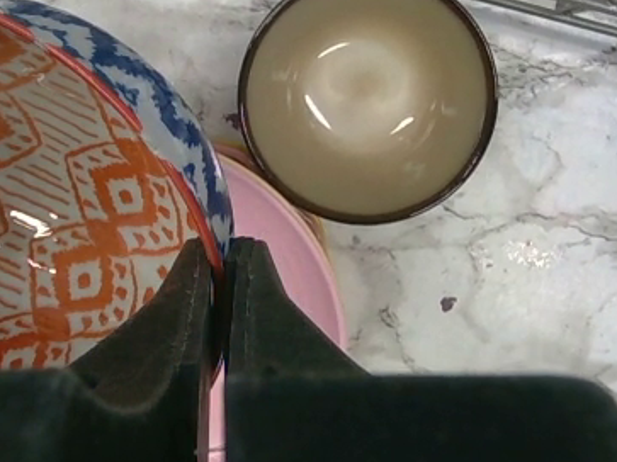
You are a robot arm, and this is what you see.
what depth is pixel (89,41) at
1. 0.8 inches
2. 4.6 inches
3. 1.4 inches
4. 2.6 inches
2. 4.6 inches
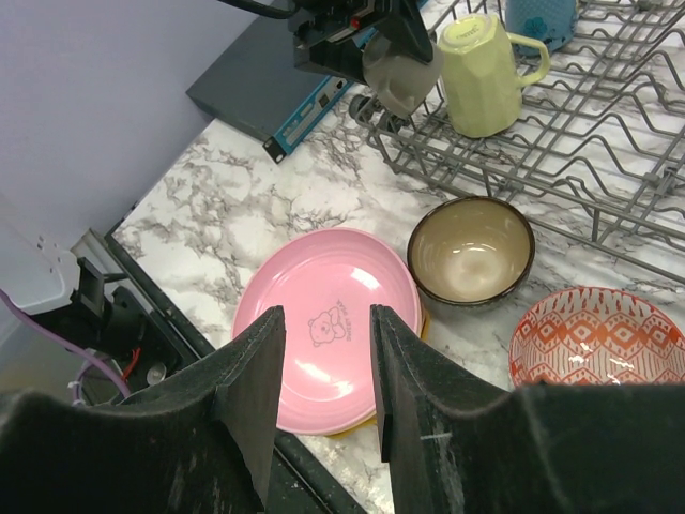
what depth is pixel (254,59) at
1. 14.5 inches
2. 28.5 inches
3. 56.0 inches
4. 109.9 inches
2. 28.5 inches
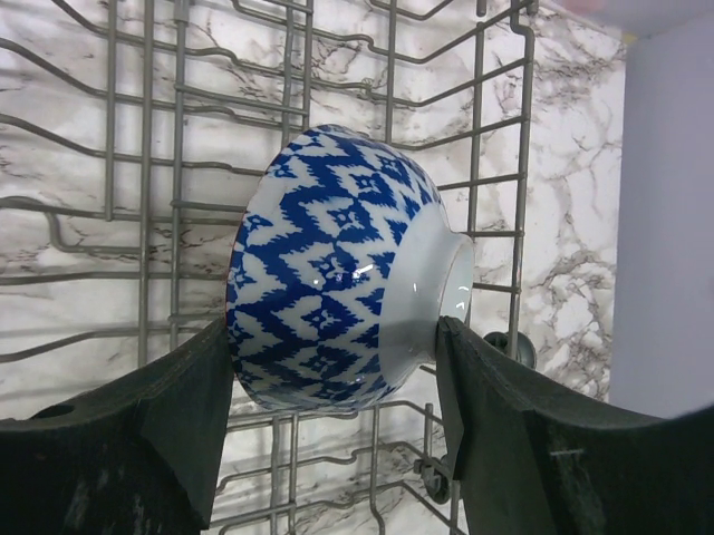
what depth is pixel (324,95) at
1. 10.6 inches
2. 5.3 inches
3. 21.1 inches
1. 10.6 inches
